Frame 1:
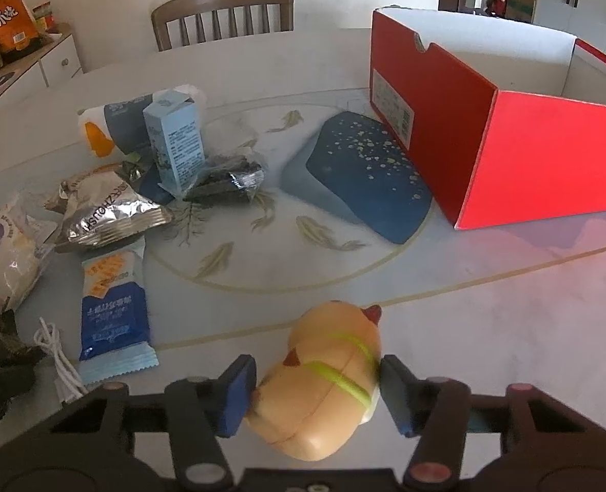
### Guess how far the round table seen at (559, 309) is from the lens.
~20.2 cm

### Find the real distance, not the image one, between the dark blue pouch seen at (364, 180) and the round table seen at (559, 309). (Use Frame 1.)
~17.3 cm

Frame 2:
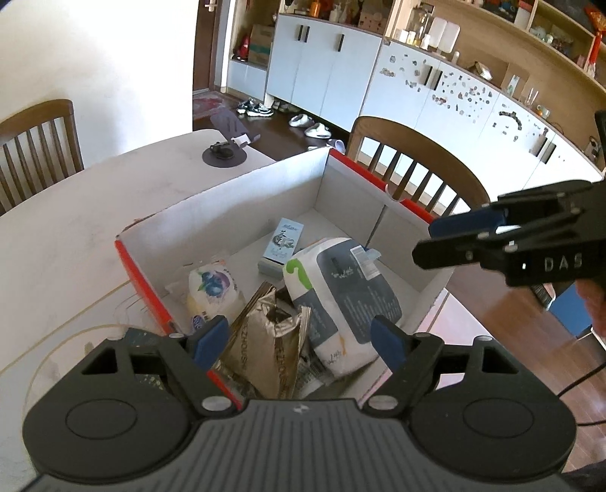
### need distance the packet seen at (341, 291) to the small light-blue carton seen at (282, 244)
~10.5 cm

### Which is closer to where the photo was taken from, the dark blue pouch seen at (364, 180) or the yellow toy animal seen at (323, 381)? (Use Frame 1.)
the yellow toy animal

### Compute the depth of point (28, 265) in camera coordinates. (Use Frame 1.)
~21.2 cm

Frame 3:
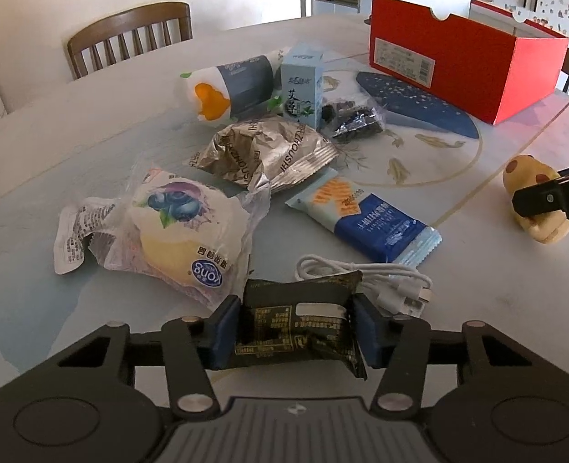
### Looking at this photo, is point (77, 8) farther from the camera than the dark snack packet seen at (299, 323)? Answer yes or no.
yes

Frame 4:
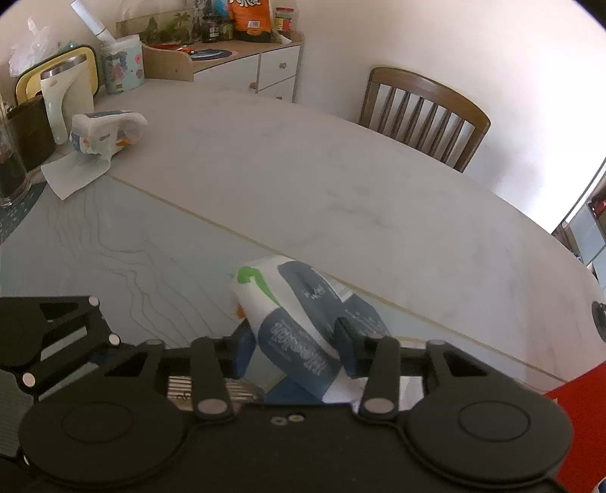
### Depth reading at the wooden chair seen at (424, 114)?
~85.9 cm

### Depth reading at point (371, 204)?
~30.2 cm

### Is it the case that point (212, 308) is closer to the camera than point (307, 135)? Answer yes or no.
yes

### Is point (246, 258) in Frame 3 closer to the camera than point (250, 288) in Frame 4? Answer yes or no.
no

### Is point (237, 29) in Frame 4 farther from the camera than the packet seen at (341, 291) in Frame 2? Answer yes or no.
yes

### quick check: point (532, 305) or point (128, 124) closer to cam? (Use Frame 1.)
point (532, 305)

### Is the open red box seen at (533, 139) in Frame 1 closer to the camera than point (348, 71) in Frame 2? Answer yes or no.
yes

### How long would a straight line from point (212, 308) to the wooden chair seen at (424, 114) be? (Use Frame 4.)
~101.6 cm

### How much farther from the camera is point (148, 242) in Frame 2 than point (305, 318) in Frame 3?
9.4 cm

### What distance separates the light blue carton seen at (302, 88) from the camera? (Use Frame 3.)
~26.3 cm

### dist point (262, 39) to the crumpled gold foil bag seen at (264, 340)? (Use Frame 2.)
~269.5 cm

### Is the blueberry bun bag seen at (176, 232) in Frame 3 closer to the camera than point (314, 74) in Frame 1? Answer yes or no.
yes

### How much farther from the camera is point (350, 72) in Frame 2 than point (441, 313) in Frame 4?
147.8 cm

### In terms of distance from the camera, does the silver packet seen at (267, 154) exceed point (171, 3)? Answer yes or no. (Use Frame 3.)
no

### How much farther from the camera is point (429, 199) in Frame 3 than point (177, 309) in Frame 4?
4.1 cm

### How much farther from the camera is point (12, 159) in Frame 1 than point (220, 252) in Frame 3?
21.7 cm

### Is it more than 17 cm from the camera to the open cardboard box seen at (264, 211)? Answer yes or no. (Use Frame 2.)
yes

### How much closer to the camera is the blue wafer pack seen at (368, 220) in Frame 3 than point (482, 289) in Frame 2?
126.9 cm

